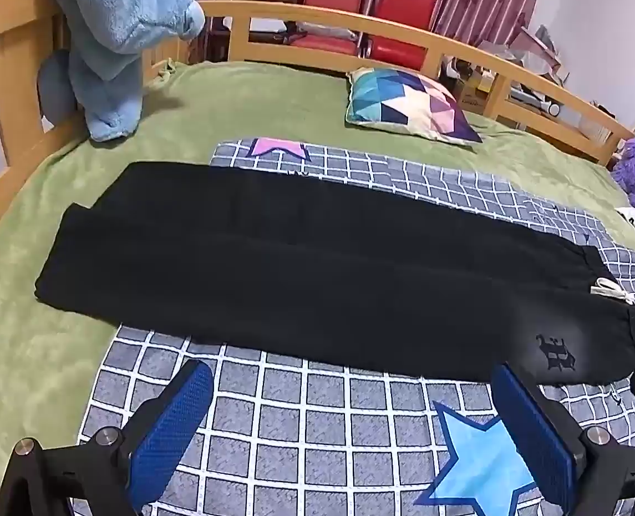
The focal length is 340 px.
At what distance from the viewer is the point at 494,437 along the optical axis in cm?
28.4

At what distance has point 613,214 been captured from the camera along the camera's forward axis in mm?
805

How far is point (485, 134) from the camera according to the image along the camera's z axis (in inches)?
36.99

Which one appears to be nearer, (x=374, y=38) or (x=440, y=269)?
(x=440, y=269)

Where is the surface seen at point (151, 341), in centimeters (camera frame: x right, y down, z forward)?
(-17.3, 8.4, 31.7)

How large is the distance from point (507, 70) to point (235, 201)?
104.6cm

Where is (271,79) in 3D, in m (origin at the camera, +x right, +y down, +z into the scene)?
(-0.150, -0.539, 0.926)

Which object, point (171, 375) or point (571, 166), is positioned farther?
point (571, 166)

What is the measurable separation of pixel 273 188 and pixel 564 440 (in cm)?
49.8

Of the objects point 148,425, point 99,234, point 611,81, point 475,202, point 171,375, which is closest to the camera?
point 148,425

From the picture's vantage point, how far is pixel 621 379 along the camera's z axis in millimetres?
338

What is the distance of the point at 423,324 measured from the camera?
0.36 meters

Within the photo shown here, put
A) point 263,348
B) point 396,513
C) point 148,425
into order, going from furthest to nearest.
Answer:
point 263,348
point 396,513
point 148,425

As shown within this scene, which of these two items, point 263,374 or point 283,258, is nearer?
point 263,374

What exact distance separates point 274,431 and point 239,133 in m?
0.59

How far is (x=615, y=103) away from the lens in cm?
116.8

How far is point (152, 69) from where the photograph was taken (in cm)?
87.5

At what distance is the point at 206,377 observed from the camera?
10.6 cm

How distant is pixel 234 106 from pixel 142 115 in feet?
0.77

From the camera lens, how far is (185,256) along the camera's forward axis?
0.38 meters

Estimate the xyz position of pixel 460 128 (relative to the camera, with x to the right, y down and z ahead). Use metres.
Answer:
(0.371, -0.348, 0.801)

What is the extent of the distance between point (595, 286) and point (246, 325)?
0.58 metres

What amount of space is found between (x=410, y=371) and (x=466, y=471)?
4.82 inches
